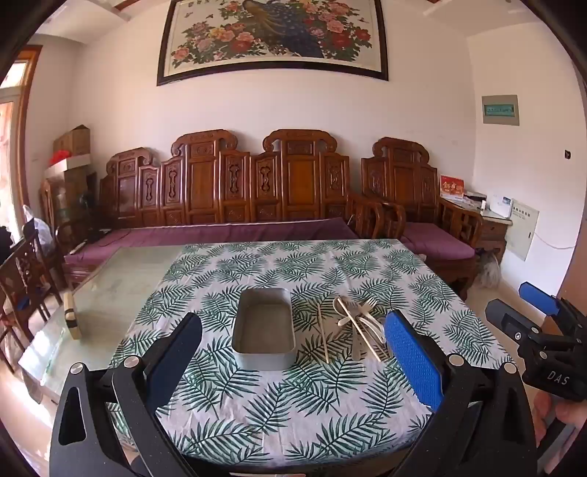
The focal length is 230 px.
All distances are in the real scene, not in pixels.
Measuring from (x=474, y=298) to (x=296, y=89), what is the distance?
202.0 cm

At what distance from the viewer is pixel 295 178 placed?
1.505 m

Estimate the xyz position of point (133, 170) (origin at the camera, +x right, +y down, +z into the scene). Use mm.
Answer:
(-1287, -639, 1400)

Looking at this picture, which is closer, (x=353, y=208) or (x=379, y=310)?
(x=379, y=310)

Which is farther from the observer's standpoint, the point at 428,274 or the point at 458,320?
the point at 428,274

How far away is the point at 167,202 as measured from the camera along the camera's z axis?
4.848 ft

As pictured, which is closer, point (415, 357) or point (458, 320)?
point (415, 357)

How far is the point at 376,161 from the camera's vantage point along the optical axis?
1507 mm

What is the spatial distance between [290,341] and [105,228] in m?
1.939

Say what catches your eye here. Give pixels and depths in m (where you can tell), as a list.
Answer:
- small block (72, 316)
- glass-topped table (110, 294)
- carved wooden sofa (257, 206): 1.527 m
- leaf-print tablecloth (294, 396): 0.336 m
- empty grey metal box (264, 328): 0.493 m

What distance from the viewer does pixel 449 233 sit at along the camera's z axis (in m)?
1.392

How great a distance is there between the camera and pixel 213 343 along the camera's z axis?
0.443 metres

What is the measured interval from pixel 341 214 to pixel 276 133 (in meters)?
0.738

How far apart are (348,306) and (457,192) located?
1765 mm

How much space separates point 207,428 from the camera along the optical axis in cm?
26.2

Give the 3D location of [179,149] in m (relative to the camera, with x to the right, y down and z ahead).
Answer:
(-0.838, -0.742, 1.400)

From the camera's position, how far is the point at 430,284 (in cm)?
64.2

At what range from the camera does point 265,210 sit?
1.537 meters
